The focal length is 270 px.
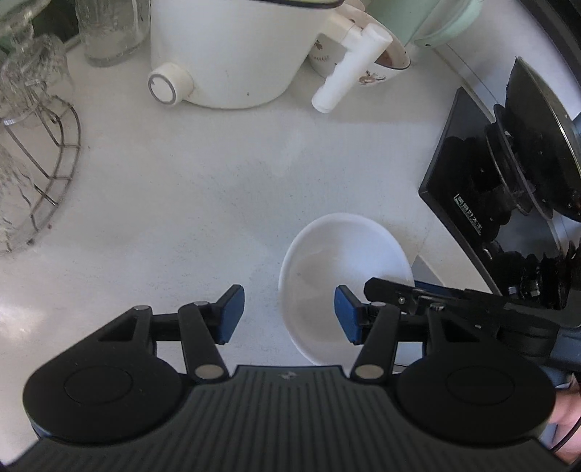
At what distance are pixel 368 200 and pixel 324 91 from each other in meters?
0.119

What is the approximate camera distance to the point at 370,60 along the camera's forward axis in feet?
0.619

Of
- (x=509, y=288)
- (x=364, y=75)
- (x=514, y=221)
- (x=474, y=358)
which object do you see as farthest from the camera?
(x=514, y=221)

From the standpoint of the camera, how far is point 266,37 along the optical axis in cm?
16.5

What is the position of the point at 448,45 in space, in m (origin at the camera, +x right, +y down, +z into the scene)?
(0.439, -0.512, 0.536)

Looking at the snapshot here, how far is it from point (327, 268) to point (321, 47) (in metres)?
0.237

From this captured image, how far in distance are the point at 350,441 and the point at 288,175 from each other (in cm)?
23.0

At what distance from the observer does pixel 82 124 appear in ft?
0.614

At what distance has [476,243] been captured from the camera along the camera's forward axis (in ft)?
1.073

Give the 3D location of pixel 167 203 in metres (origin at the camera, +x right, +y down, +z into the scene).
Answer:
(-0.097, -0.020, 0.202)

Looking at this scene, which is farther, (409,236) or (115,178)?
(409,236)

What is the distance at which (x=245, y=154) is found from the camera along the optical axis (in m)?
0.241

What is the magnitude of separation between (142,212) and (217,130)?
0.102 meters

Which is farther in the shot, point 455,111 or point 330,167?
point 455,111

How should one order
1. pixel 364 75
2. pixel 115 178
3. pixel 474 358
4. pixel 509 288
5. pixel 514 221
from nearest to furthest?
pixel 474 358 < pixel 115 178 < pixel 364 75 < pixel 509 288 < pixel 514 221

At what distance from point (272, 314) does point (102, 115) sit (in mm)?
238

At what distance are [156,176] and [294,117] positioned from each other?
0.502 feet

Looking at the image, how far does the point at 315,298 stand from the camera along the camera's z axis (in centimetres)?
20.6

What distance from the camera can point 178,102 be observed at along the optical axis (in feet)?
0.754

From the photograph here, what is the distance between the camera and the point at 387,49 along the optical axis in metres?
0.306

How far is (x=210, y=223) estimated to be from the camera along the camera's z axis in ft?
0.693

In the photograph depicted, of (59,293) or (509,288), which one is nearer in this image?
(59,293)

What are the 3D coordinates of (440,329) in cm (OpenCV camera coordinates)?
(5.0, 3.4, 7.8)
